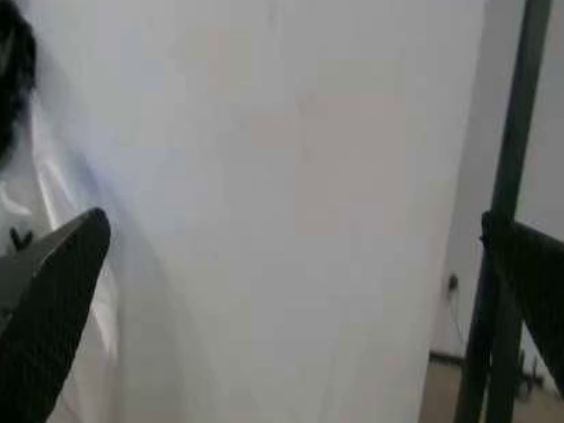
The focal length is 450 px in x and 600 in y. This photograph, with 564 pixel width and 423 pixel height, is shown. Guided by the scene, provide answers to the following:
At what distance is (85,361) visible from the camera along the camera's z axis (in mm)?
419

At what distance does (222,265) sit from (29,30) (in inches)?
10.42

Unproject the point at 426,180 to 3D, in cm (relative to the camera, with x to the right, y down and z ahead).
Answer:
(16.6, -2.7, 53.6)

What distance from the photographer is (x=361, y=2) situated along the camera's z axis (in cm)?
51.2

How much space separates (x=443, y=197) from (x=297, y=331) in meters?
0.211

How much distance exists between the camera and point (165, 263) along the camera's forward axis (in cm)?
47.2

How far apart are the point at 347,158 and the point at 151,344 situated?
267 mm

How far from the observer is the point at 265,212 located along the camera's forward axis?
1.625 ft

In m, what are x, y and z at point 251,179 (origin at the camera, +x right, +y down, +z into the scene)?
(-0.035, -0.027, 0.491)

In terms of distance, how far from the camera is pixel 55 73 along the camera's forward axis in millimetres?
445

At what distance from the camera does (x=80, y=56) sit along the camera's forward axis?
1.477 ft

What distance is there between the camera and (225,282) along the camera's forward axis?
0.487m

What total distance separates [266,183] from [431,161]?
197 mm

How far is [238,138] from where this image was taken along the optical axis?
487 millimetres

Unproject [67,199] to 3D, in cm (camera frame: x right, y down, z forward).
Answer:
(-21.6, -0.9, 43.1)

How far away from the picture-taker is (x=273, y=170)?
0.497 meters

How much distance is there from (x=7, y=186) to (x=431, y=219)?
18.02 inches

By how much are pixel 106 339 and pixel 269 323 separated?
0.175 meters
